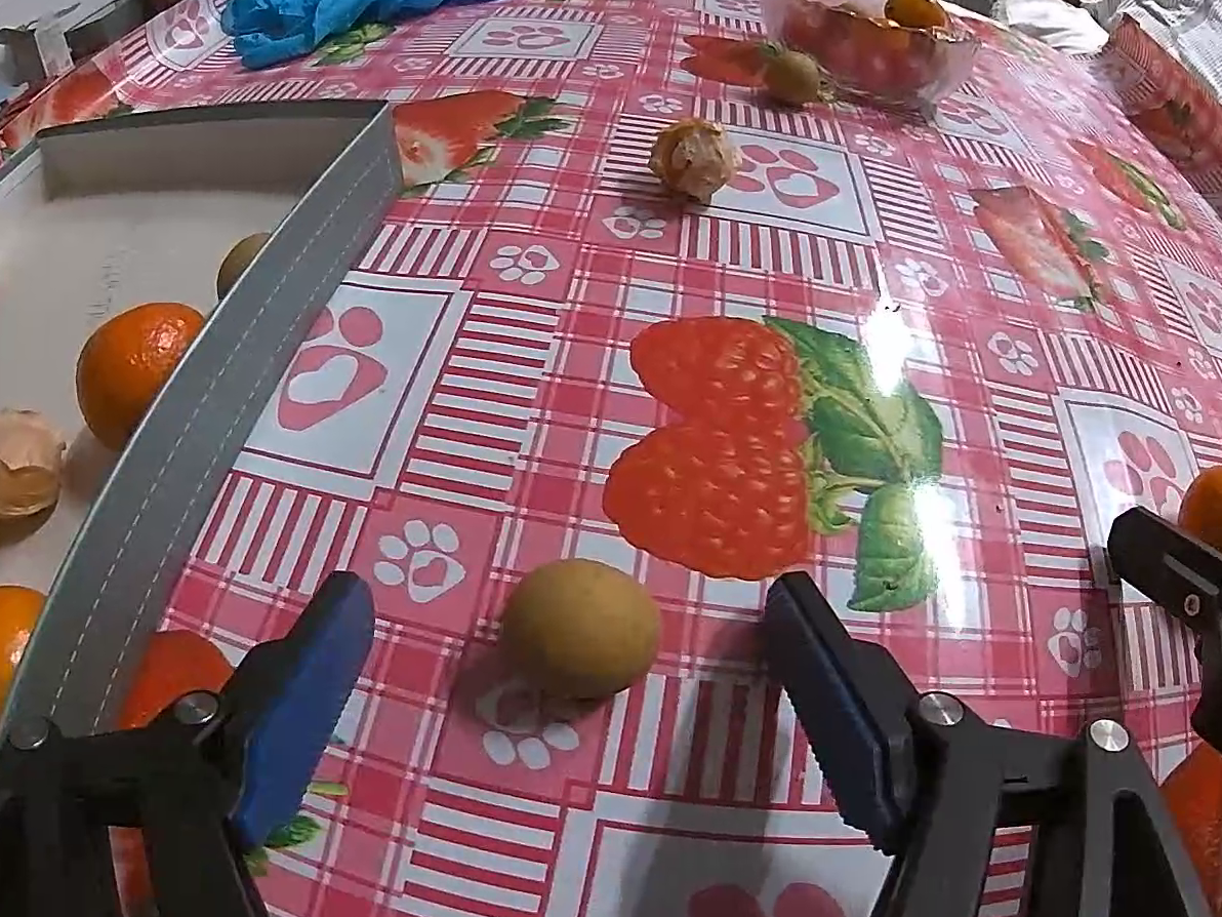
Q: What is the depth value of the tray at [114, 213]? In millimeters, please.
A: Somewhere near 205 mm.
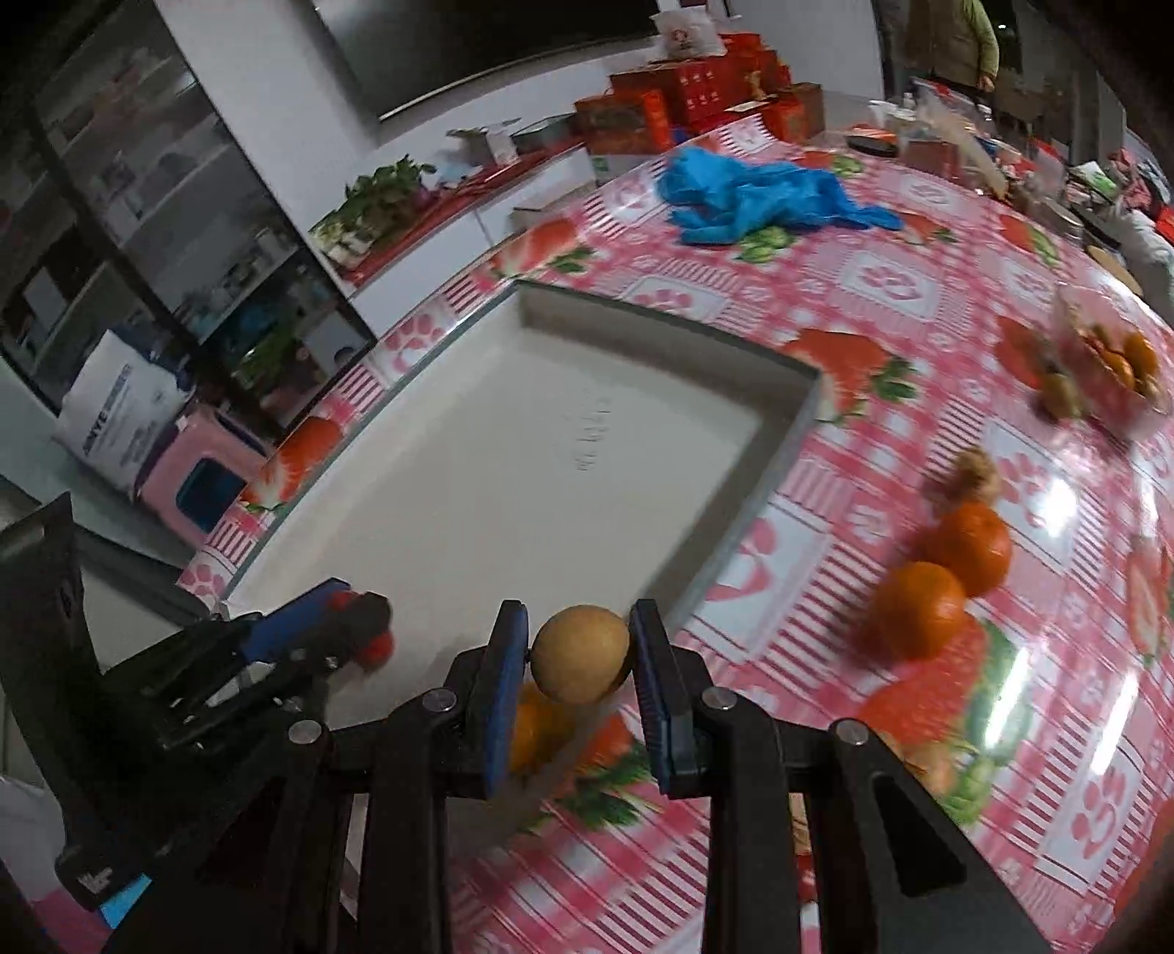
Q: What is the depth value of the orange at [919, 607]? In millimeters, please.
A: Somewhere near 118 mm.
